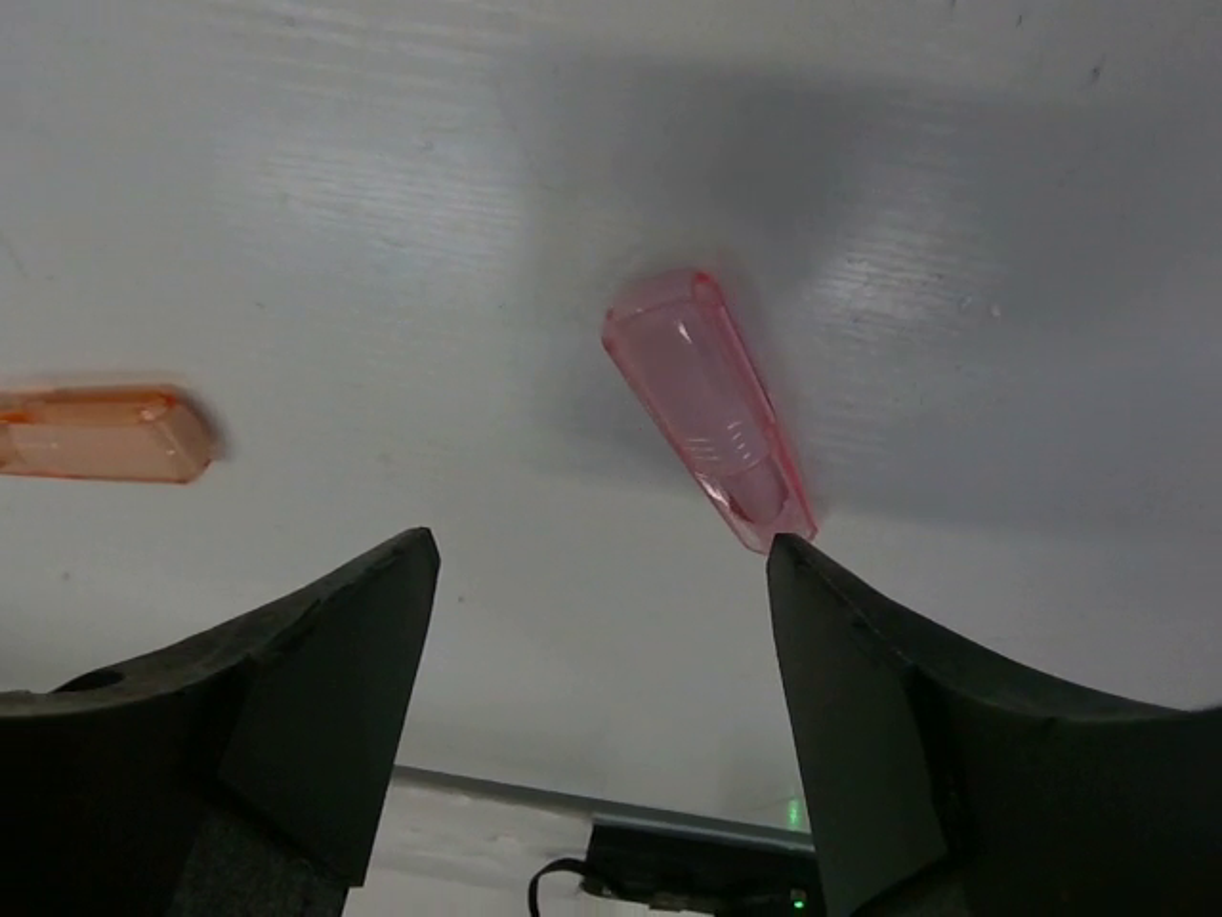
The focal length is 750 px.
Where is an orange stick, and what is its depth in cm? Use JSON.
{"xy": [107, 436], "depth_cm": 19.3}
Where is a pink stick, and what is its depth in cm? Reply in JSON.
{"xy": [713, 407], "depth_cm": 17.0}
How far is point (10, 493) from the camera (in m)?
0.233
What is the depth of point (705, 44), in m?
0.127
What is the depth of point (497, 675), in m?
0.274
